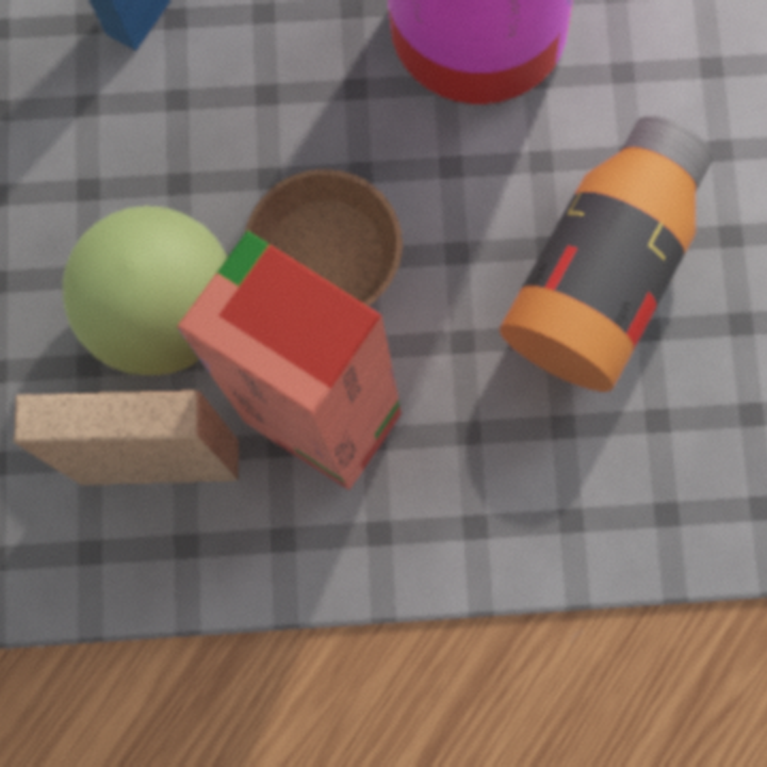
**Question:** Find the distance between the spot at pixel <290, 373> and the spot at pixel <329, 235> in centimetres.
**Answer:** 15

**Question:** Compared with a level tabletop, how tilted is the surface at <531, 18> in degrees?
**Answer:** 90

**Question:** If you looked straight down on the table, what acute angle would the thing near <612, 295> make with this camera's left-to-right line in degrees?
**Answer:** 61

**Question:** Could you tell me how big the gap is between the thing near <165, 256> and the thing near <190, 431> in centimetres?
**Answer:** 2

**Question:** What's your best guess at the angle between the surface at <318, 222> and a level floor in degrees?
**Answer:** 0

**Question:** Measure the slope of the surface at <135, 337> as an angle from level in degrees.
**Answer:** 50

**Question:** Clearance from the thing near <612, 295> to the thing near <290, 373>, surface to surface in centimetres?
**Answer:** 4

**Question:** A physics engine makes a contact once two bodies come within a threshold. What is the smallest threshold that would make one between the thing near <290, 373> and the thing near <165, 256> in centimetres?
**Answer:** 2

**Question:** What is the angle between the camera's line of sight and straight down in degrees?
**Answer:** 14

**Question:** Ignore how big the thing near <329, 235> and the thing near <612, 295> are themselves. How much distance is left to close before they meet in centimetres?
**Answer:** 4

